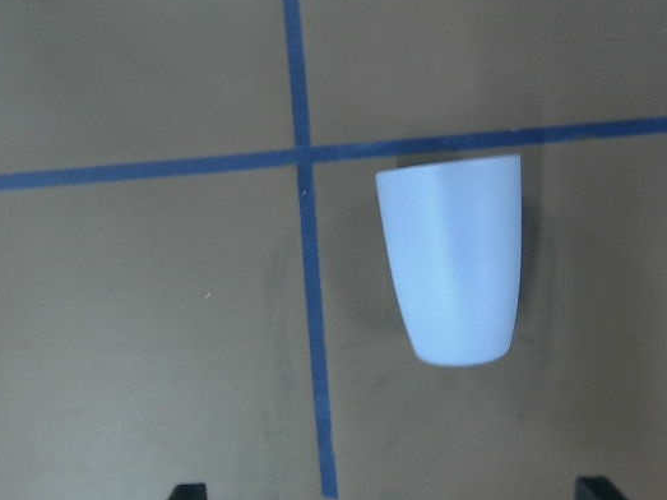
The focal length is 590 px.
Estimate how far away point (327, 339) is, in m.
0.373
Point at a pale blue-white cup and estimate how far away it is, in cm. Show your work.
Pixel: (452, 213)
Endpoints: (447, 162), (471, 364)
Span in pixels = √((471 − 447)² + (364 − 162)²) = 203 px
True span ≈ 10.8 cm
Distance from the camera = focal length × true span ÷ span in pixels = 590 × 10.8 ÷ 203 = 31.4 cm
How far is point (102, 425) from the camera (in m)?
0.375
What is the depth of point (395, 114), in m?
0.363
